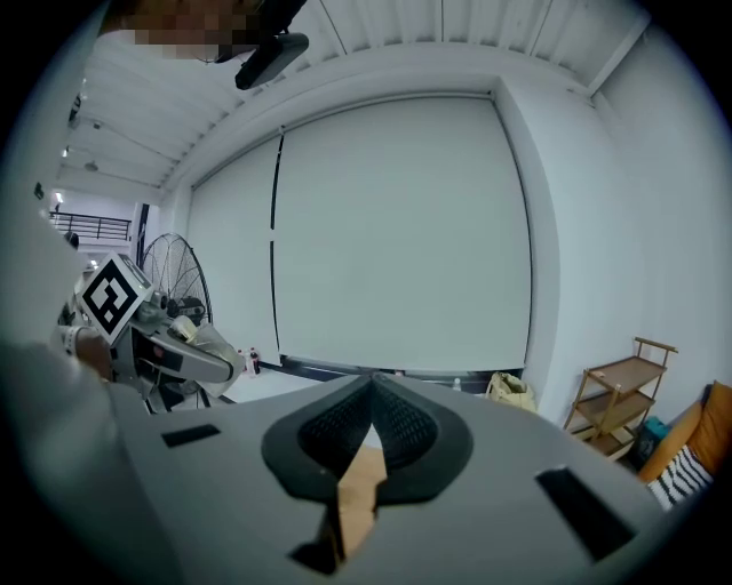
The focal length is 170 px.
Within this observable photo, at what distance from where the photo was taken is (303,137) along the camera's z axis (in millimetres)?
1089

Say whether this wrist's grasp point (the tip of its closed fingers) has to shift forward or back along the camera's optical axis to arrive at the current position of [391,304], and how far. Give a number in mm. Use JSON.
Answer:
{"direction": "forward", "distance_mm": 885}

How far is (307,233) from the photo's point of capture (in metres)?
1.107

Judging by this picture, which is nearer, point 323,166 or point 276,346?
point 323,166

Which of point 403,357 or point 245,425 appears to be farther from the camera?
point 403,357

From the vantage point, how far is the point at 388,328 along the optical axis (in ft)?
3.294

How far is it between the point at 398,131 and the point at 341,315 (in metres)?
1.300

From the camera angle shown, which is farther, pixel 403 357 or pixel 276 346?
pixel 276 346

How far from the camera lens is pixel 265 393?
3.508 feet

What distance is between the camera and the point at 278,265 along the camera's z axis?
1.179 m

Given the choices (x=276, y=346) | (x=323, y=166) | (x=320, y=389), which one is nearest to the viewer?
(x=320, y=389)

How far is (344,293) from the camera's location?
1.058 metres

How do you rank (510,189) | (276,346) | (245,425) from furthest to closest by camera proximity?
(276,346) > (510,189) > (245,425)

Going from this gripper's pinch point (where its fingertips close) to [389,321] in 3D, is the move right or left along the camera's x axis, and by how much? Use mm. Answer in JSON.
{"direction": "right", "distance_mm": 132}

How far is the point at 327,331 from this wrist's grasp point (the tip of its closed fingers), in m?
1.050

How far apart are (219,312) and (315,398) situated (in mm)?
1983

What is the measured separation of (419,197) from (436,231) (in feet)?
0.758

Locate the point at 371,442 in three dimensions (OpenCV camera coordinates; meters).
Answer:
(0.017, 0.888, 0.820)

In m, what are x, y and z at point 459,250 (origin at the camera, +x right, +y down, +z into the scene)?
(0.507, -0.226, 0.885)

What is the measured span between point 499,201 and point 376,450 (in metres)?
1.434

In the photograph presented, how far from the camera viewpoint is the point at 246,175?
125.9 centimetres

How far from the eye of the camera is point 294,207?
1125 mm

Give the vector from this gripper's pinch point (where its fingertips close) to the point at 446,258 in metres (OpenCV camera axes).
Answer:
(0.443, -0.235, 0.798)

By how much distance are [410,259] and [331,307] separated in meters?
0.569

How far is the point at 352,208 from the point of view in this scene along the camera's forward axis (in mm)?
1019

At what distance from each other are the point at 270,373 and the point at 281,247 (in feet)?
3.507

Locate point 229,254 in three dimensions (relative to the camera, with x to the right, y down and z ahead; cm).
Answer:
(-128.0, -34.3, 132.6)
